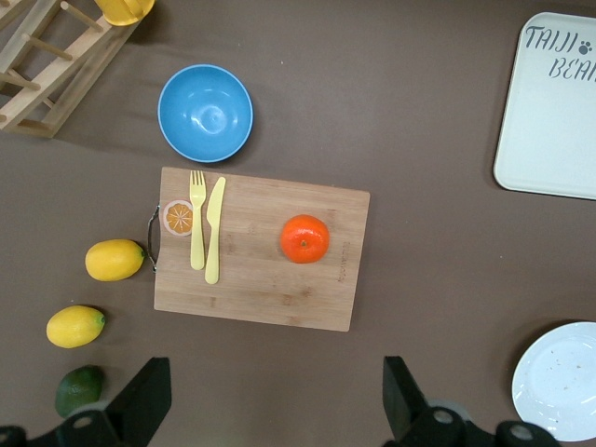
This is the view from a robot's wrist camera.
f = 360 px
[request] Give an estimate of the distance between the wooden cutting board at 262,288 and the white plate at 553,390. Answer in cm. No need to be exact. Say it as you would aloud.
[reply] Fifty-five centimetres
[request] Give an estimate of the distance between the pale yellow plastic knife at 214,209 and the orange at 304,233. Answer in cm. No need to be exact. Say it as you would aloud.
[reply] Fifteen centimetres
[request] Before I do anything, I need to know how wide the orange at 304,233 is. Answer in cm. No need to be exact. Say it as you would aloud.
[reply] Seven centimetres
